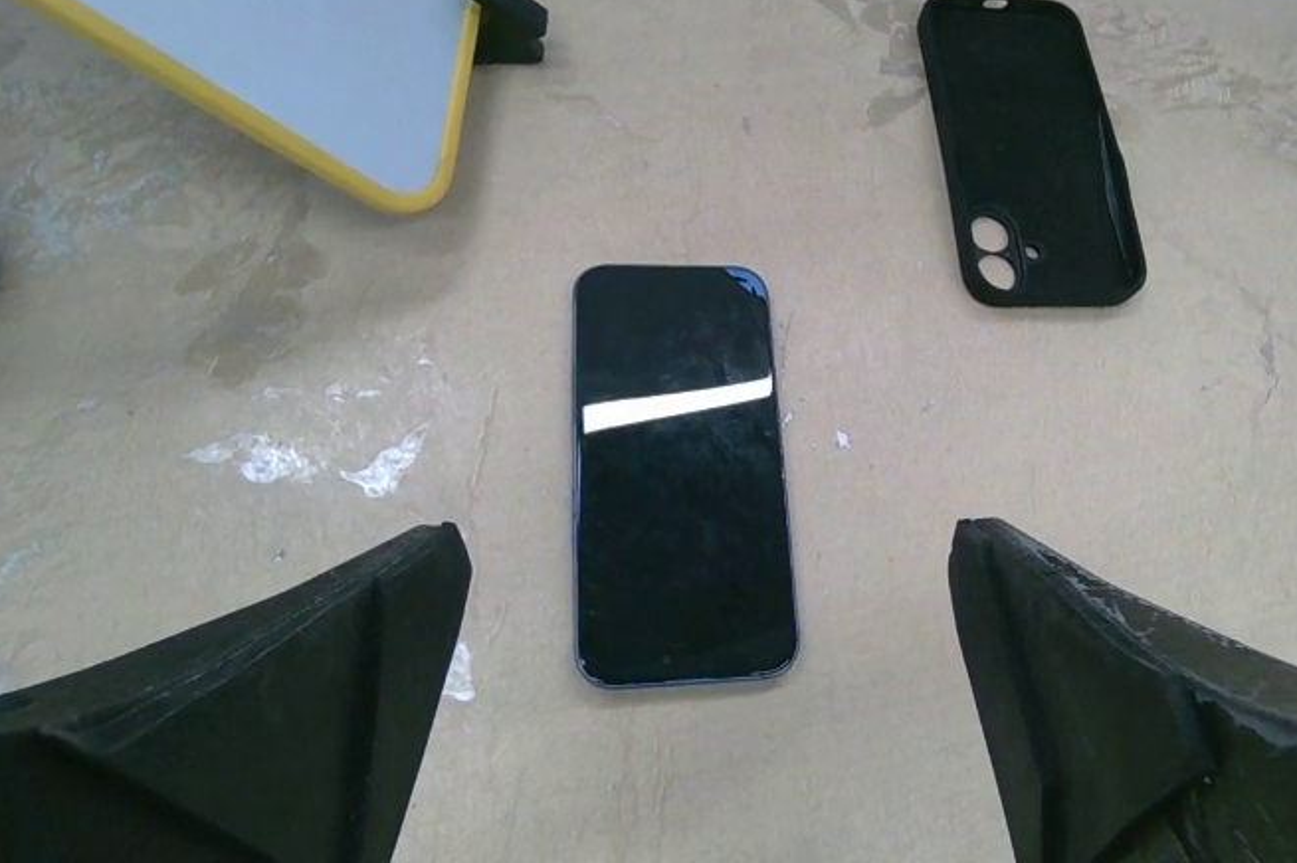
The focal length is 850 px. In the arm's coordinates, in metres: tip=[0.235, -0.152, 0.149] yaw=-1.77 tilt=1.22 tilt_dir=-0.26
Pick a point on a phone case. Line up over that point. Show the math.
Phone case: at (1030, 155)
Where the gripper would land: (668, 630)
Offset right in the picture ≈ 0.145 m
Offset up in the picture ≈ 0.197 m
Picture right, in the arm's axes = (cos(yaw), sin(yaw)) = (cos(-1.77), sin(-1.77)) = (-0.198, -0.980)
Picture up, in the arm's axes = (-sin(yaw), cos(yaw)) = (0.980, -0.198)
Move = offset right · picture right + offset up · picture up = 0.145 · (-0.198, -0.980) + 0.197 · (0.980, -0.198) = (0.164, -0.181) m
New position = tip + move = (0.235, -0.152) + (0.164, -0.181) = (0.399, -0.333) m
Length of the move = √(0.164² + (-0.181)²) = 0.244 m
Already lined up (within 0.02 m)? 0.244 ≥ 0.02, so no
